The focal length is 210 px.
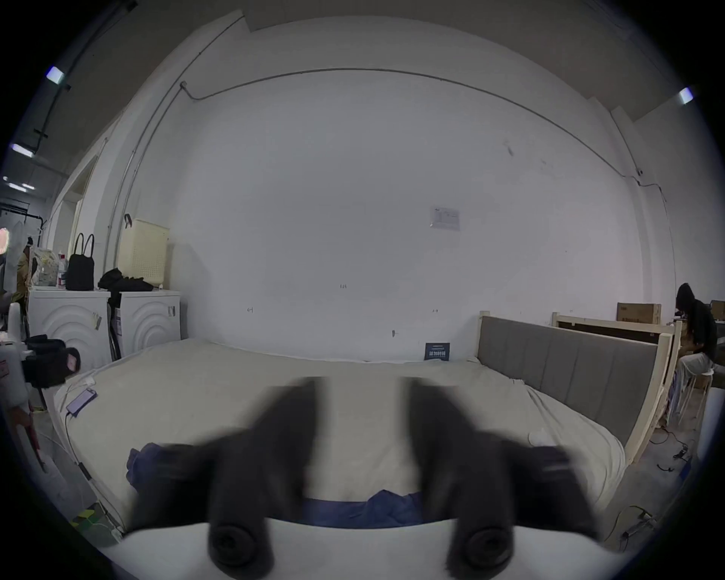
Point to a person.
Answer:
(697, 334)

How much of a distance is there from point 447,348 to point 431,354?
123mm

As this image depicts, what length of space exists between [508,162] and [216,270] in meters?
2.612

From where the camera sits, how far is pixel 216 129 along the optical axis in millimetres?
1392

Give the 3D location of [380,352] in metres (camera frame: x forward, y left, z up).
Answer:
(1.356, -0.112, -0.402)

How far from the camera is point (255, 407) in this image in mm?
608

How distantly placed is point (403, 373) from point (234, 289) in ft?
4.104

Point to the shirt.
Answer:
[366, 511]

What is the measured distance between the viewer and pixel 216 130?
4.564ft

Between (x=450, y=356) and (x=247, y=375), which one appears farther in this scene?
(x=450, y=356)

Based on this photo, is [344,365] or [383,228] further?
[383,228]

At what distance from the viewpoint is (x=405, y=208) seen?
4.548 ft

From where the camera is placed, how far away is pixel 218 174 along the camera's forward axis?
1.382m

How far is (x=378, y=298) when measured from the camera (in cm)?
136.8

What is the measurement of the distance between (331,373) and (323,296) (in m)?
0.520

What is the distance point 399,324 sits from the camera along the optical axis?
1.364 meters

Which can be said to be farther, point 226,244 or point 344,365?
point 226,244

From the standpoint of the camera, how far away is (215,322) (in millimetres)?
1351

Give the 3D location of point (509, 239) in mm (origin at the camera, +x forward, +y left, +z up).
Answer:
(1390, -1140, 398)
